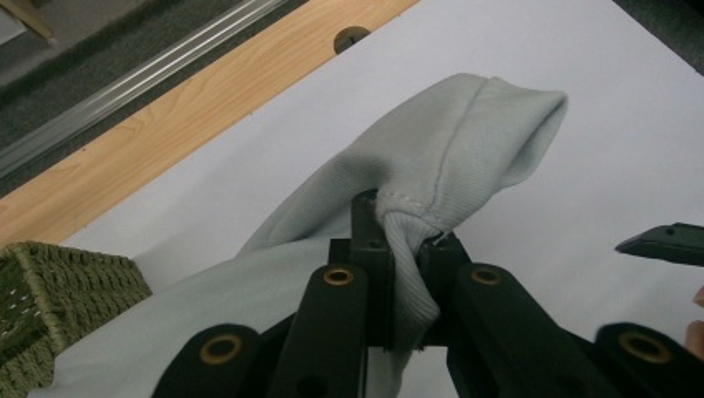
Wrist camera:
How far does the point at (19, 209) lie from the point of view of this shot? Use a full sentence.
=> From the lens, the point at (19, 209) is about 15.2 inches away.
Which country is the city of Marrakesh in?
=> Marrakesh is in Morocco.
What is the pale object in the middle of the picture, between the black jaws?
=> It is a piece of light grey-green fabric with stitched seams.
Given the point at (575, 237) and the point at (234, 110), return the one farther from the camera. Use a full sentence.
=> Of the point at (575, 237) and the point at (234, 110), the camera is farther from the point at (234, 110).
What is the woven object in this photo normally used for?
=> Holding or storing things
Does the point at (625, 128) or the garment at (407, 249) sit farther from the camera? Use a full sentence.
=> Seen from the camera, of the point at (625, 128) and the garment at (407, 249) the further one is the point at (625, 128).
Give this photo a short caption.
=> Black gripper pinching pale cloth
